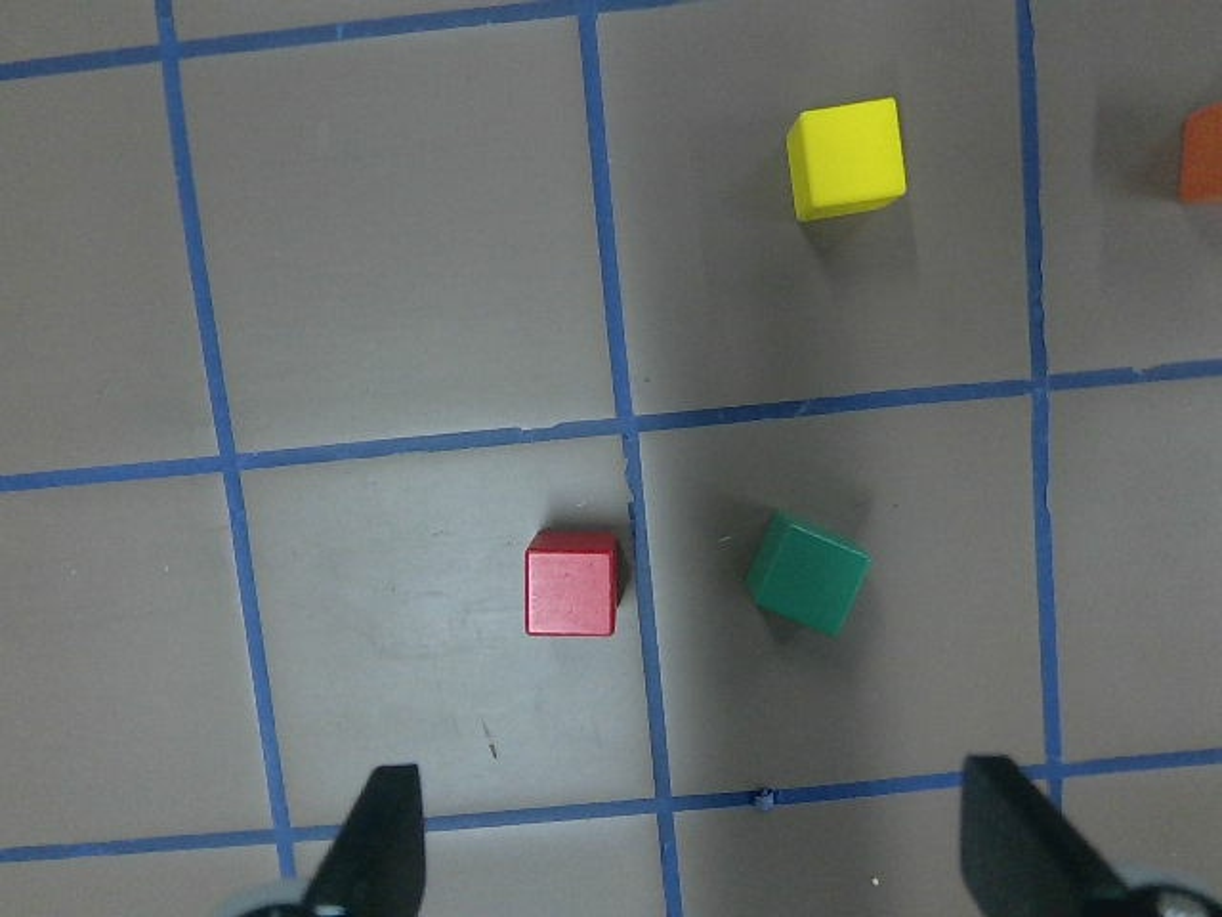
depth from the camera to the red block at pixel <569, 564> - 48.0 centimeters.
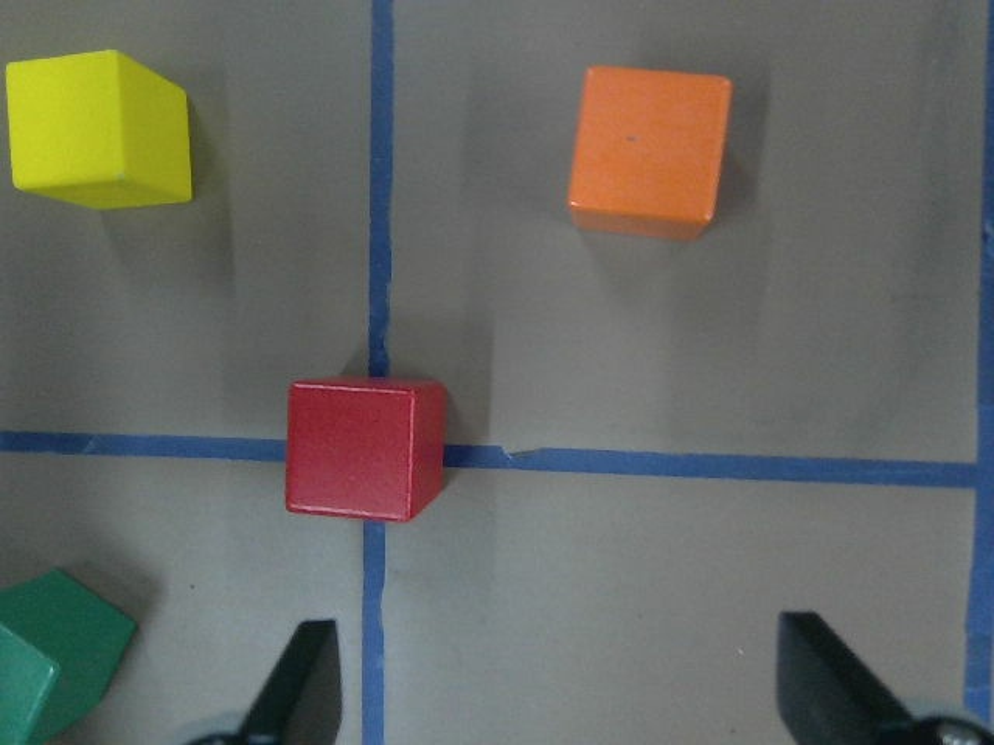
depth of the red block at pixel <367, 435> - 26.4 centimeters.
